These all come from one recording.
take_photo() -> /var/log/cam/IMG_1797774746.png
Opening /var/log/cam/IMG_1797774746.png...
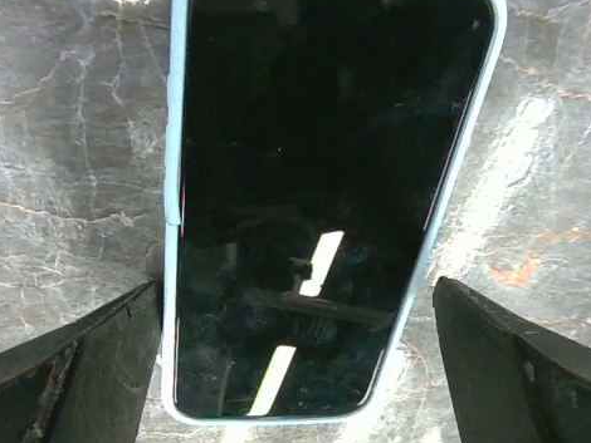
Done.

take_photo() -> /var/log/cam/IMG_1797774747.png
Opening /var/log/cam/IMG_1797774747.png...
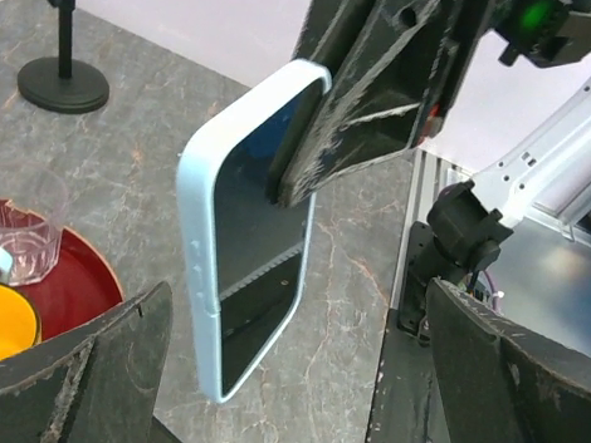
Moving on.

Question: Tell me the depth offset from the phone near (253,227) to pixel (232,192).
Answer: -2.6 centimetres

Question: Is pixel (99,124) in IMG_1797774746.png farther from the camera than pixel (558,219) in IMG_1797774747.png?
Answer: nope

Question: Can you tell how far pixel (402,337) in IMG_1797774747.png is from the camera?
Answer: 57.0 centimetres

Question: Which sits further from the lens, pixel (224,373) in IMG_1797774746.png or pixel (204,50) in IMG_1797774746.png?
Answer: pixel (224,373) in IMG_1797774746.png

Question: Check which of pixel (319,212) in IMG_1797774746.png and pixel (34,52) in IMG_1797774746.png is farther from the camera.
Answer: pixel (319,212) in IMG_1797774746.png

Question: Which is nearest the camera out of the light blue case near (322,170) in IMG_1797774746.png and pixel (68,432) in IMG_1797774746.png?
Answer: pixel (68,432) in IMG_1797774746.png

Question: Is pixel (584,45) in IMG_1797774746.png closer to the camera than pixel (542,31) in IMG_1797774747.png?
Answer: yep

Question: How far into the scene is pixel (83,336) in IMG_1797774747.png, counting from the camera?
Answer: 9.9 centimetres

